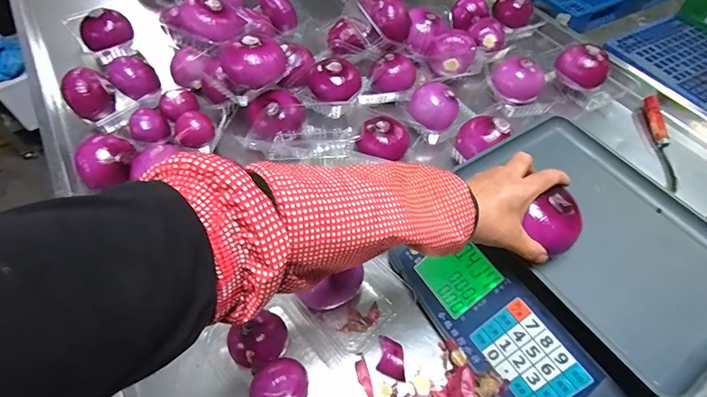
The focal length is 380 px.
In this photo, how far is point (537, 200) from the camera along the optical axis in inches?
16.15

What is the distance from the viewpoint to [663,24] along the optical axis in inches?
77.05

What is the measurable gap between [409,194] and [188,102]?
542mm

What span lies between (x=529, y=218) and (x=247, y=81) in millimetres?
507

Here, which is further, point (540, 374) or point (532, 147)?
point (532, 147)

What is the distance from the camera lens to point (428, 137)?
712 mm

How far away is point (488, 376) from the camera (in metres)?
0.459

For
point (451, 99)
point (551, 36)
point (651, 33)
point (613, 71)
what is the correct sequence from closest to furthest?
point (451, 99)
point (613, 71)
point (551, 36)
point (651, 33)

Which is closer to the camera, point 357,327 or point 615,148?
point 357,327

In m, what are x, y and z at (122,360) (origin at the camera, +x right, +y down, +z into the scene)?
(-0.114, 0.080, 0.187)

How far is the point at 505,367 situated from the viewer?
453 mm

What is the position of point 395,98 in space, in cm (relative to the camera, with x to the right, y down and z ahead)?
(8.5, -20.2, 76.3)

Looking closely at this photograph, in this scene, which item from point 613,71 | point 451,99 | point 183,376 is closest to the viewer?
point 183,376

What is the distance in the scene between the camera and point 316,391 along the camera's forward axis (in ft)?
1.547

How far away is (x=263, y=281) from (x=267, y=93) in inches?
20.91

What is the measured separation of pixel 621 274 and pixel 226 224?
16.77 inches

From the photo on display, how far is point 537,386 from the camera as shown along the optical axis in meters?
0.432

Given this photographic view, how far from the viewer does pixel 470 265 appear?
49.9 centimetres

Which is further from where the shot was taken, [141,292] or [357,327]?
[357,327]

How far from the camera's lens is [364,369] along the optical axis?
483 mm

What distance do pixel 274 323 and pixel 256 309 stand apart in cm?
24.7

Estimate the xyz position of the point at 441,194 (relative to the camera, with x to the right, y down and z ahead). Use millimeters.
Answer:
(79, -3, 343)

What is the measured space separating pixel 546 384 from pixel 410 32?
2.223 ft
